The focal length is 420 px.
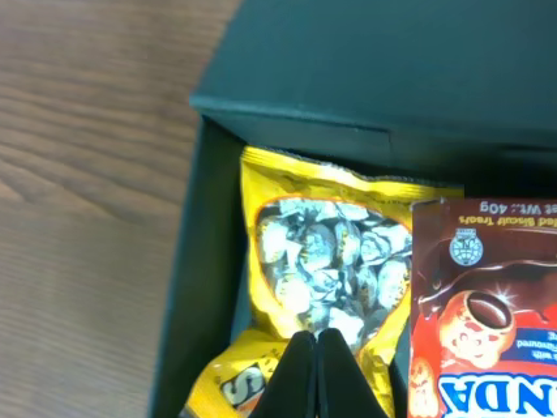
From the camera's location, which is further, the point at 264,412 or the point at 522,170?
the point at 522,170

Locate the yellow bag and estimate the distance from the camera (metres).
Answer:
(321,256), 0.198 metres

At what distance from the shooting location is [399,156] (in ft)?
0.598

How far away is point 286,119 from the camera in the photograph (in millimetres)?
165

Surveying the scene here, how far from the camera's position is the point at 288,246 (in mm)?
202

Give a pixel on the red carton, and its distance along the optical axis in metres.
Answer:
[517,316], 0.138 metres

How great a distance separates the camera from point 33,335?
0.289 meters

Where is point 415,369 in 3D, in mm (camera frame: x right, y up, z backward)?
(49, -57, -147)

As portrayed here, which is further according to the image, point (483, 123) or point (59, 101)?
point (59, 101)

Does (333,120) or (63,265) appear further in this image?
(63,265)

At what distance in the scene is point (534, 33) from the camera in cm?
15.8

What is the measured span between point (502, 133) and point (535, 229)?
0.035 meters

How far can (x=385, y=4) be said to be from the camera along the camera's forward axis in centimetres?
18.2

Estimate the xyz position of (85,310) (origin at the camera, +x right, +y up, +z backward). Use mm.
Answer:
(-122, -64, -278)

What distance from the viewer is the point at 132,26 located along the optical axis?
0.930 feet

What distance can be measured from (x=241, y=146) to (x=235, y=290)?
2.93 inches

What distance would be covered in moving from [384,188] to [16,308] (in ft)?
0.840

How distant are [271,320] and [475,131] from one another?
0.131m

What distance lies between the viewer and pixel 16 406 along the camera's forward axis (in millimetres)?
289
